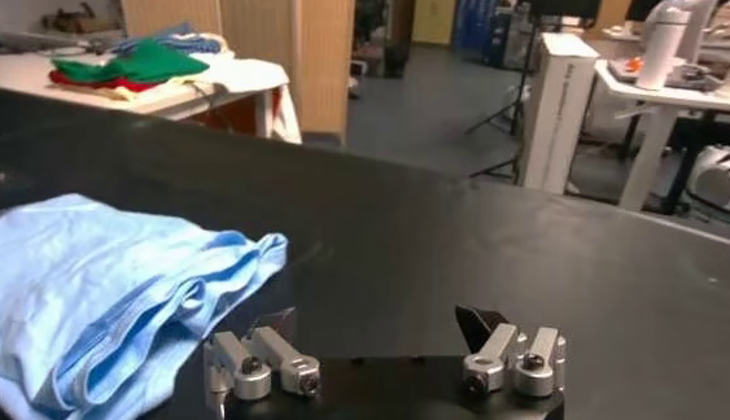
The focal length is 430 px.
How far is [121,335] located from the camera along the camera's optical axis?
0.850ft

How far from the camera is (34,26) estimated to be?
357.7 centimetres

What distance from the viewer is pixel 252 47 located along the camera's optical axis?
2.337 m

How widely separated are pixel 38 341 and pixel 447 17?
660.5 cm

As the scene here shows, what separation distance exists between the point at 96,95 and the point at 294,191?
624 millimetres

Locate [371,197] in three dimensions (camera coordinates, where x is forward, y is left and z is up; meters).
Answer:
(0.531, -0.008, 0.015)

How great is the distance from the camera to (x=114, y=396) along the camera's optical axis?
0.255 metres

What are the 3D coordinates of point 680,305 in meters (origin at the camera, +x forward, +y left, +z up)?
(0.380, -0.281, -0.085)

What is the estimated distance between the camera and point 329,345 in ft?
1.052

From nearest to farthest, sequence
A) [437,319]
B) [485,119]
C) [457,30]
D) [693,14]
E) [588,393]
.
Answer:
[588,393] → [437,319] → [693,14] → [485,119] → [457,30]

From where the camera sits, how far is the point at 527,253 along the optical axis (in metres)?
0.439

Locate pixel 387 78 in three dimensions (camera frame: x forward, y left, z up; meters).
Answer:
(4.831, -0.249, 1.480)

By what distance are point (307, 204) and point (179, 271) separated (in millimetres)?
215

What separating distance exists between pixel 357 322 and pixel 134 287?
16.7 centimetres

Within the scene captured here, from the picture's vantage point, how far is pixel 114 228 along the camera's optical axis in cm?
36.4

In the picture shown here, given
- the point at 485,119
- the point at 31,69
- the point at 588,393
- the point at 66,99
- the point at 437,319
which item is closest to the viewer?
the point at 588,393

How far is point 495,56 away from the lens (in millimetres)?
5550

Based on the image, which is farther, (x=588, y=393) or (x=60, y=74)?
(x=60, y=74)

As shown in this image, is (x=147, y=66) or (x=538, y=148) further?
(x=538, y=148)

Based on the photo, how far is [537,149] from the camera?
1.219 meters

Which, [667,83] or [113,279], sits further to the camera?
[667,83]

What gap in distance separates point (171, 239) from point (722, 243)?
1.875ft

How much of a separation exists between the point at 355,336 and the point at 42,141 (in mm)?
629
